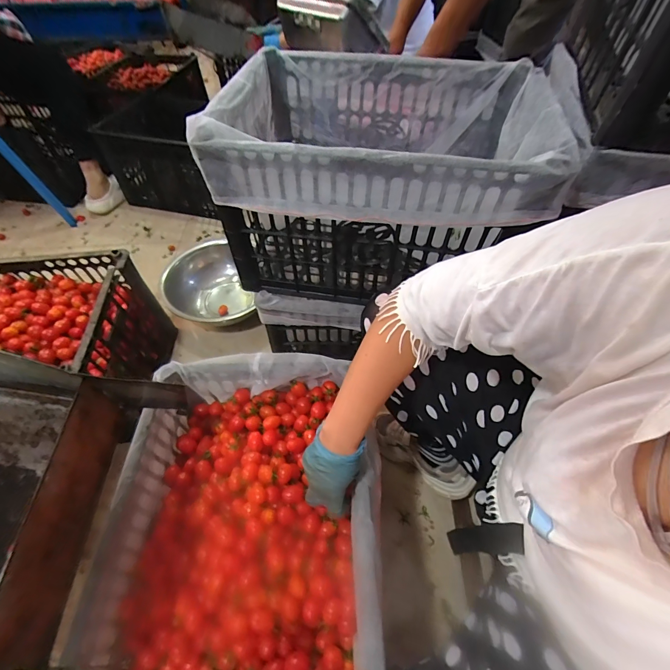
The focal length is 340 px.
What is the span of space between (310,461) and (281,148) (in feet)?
1.35

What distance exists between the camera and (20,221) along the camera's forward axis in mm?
1294

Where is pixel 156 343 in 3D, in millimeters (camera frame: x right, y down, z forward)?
(-473, 23, 892)

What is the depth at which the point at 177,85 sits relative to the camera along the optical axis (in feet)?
4.09

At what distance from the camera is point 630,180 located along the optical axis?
0.44 metres

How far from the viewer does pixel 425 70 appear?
59.4 centimetres

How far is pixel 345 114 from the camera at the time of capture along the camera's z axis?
0.67m

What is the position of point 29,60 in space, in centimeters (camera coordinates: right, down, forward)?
(-98.1, -88.0, 108.0)

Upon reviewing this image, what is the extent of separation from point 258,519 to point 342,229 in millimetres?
446

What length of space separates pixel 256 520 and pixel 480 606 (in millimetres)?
290

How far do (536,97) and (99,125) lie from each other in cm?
153.3

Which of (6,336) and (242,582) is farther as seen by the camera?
(6,336)

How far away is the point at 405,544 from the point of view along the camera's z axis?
26.62 inches

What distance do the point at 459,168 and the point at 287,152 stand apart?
8.58 inches

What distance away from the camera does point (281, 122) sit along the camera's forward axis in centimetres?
69.7

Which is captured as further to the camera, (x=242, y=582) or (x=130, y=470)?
(x=130, y=470)

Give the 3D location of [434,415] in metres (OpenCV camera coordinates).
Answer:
(0.142, 0.116, 0.481)

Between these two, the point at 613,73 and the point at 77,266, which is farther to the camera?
the point at 77,266

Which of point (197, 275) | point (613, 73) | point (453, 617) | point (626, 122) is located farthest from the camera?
point (197, 275)

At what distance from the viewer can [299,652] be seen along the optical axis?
41.0 cm

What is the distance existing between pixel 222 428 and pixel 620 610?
20.79 inches

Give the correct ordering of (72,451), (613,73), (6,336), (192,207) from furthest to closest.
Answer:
1. (192,207)
2. (6,336)
3. (613,73)
4. (72,451)

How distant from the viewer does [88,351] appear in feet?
2.04
